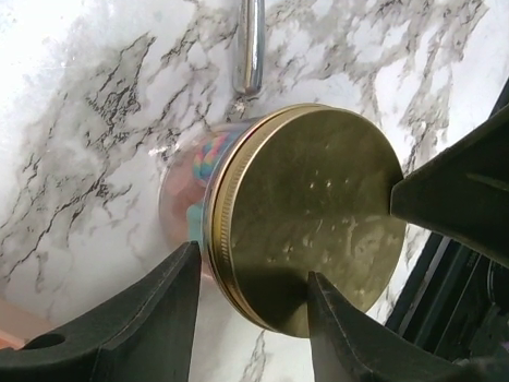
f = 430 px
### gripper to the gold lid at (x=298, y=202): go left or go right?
right

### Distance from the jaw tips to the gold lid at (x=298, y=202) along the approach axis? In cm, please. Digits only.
1.8

